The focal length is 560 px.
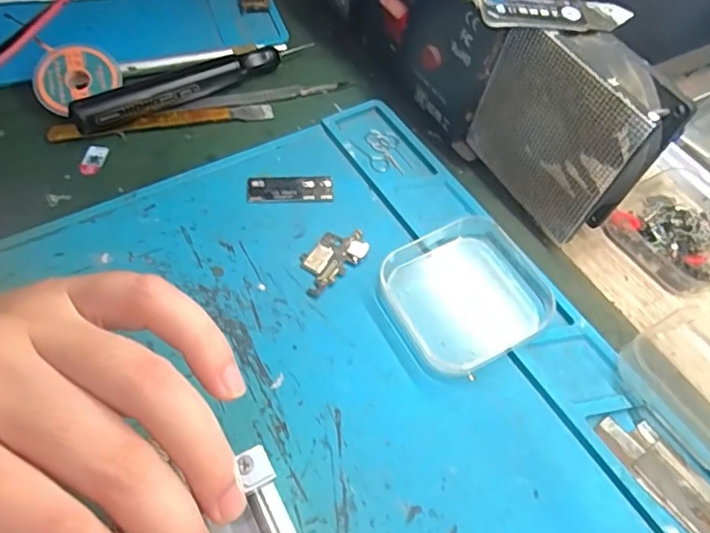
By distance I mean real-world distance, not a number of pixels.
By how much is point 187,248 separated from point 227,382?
11.1cm

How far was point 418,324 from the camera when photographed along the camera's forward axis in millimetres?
254

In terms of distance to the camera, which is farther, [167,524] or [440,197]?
[440,197]

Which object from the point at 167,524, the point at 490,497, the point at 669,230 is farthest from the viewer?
the point at 669,230

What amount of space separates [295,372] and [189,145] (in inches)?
5.76

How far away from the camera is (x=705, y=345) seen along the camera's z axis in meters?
0.267

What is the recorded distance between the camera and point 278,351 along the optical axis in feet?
0.787

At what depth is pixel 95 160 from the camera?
295 mm

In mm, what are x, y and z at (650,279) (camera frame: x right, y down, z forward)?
(148, 7, 285)

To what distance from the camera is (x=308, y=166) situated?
0.297 metres

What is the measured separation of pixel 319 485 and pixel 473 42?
207 mm

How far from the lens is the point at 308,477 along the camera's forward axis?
21.3 centimetres

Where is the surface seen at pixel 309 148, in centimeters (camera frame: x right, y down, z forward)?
(-2.5, -6.5, 30.4)

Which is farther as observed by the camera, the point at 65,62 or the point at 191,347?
the point at 65,62

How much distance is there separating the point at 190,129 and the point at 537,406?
0.757 ft

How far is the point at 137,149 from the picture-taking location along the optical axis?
11.90 inches

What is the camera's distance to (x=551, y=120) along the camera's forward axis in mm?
257

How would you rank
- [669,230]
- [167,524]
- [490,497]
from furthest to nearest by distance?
[669,230]
[490,497]
[167,524]

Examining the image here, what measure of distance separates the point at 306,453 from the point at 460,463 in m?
0.061

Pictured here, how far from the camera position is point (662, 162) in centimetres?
30.4

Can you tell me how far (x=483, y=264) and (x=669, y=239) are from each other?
0.098 m

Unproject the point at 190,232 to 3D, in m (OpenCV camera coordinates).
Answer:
(-0.081, -0.017, 0.270)
